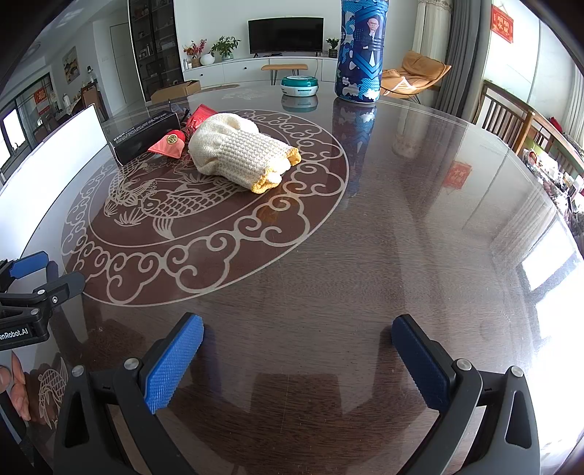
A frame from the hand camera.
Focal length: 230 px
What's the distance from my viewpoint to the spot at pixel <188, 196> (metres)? 0.176 m
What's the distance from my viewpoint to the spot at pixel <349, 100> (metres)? 0.331 m
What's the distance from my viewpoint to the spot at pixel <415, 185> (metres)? 0.186 m
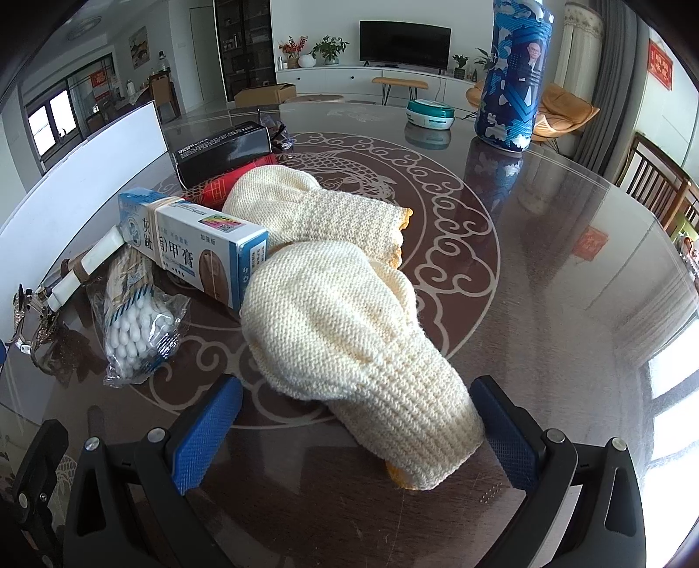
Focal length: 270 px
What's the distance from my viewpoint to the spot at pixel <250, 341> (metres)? 0.085 m
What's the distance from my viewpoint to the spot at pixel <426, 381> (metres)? 0.081 m
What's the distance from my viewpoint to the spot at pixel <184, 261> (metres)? 0.124 m
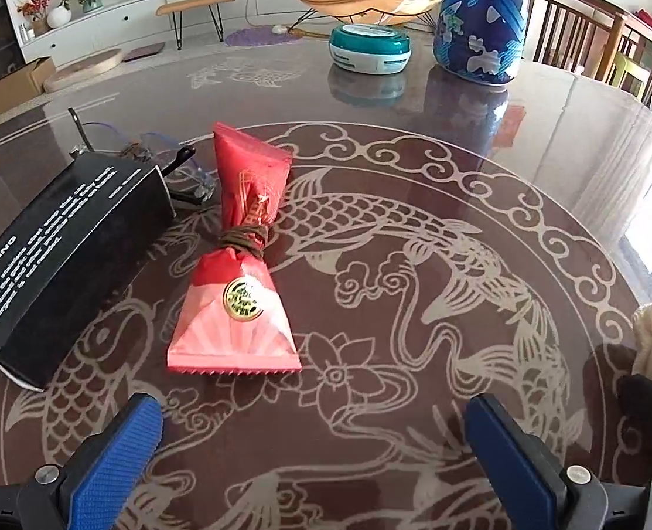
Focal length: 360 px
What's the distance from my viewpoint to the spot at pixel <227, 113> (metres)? 0.232 m
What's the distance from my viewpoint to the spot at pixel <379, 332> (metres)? 0.129 m
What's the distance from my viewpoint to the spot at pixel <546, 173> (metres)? 0.204 m
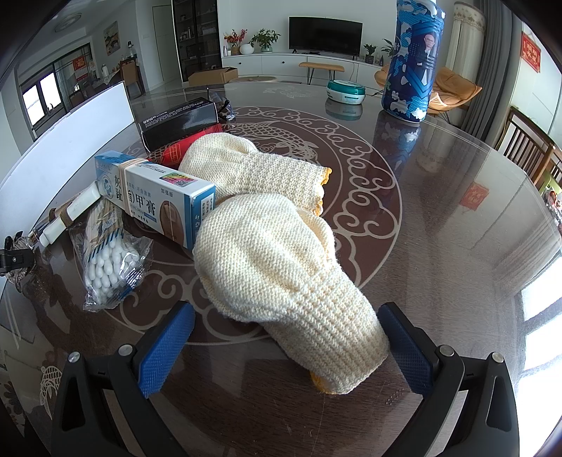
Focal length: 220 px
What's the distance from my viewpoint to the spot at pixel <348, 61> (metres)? 1.735 m
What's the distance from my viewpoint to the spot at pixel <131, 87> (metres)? 2.582 m
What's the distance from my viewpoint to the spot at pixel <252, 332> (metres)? 0.107 m
